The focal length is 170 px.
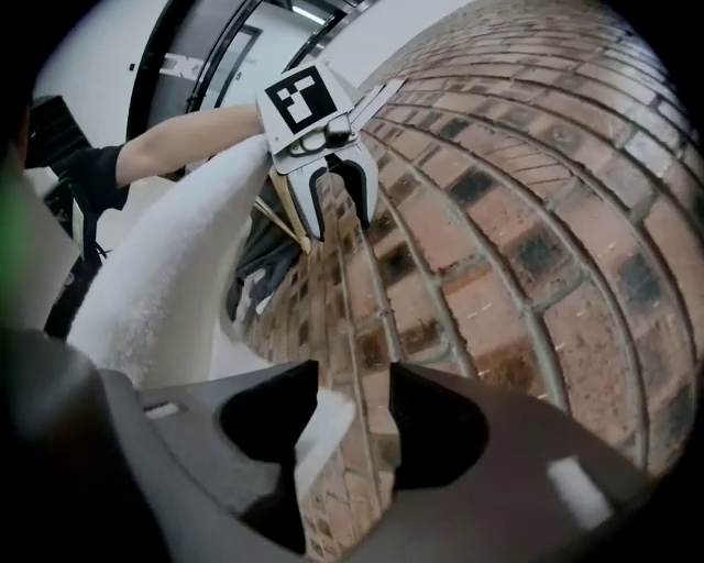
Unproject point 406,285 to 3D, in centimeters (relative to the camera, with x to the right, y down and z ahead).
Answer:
(5.7, 0.6, 17.3)

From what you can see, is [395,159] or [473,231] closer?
[473,231]

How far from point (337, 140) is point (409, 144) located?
17.5cm

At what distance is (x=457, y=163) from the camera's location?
0.514ft

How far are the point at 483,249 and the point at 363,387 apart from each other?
190 mm

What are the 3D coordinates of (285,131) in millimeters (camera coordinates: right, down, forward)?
(-63, -138, 117)

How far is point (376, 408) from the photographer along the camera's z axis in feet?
0.498

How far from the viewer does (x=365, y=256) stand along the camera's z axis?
24.3 cm

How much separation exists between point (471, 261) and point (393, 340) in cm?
10.8

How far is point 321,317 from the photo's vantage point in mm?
291

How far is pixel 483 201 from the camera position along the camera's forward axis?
0.126 meters

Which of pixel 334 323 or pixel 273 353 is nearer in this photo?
pixel 334 323

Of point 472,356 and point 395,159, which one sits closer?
point 472,356

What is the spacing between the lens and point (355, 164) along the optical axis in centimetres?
17.9

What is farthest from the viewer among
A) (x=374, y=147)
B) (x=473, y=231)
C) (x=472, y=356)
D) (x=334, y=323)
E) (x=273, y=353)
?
(x=273, y=353)

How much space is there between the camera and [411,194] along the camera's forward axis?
8.02 inches

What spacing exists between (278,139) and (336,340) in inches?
10.08

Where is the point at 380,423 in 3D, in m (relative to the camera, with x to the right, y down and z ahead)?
(0.028, 0.152, 0.142)

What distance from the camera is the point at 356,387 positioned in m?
0.182

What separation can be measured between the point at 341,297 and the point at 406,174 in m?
0.218

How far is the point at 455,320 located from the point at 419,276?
2.26 inches

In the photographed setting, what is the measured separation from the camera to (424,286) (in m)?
0.157

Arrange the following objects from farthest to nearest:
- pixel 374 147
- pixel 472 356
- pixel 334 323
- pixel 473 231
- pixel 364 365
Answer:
pixel 374 147
pixel 334 323
pixel 364 365
pixel 473 231
pixel 472 356
